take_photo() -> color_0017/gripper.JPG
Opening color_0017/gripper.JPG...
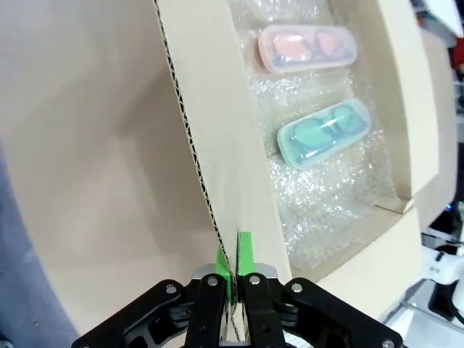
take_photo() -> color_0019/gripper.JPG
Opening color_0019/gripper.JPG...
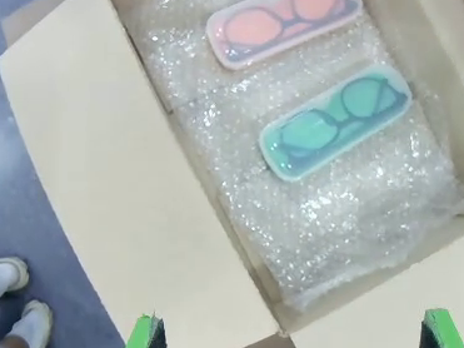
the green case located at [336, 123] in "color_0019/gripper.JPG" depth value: 42 cm
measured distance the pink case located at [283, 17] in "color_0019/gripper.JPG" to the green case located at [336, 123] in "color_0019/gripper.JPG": 12 cm
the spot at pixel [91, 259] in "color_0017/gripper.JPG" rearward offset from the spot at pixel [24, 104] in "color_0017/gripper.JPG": 5 cm
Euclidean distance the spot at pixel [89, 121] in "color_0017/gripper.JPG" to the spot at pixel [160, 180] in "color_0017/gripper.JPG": 10 cm
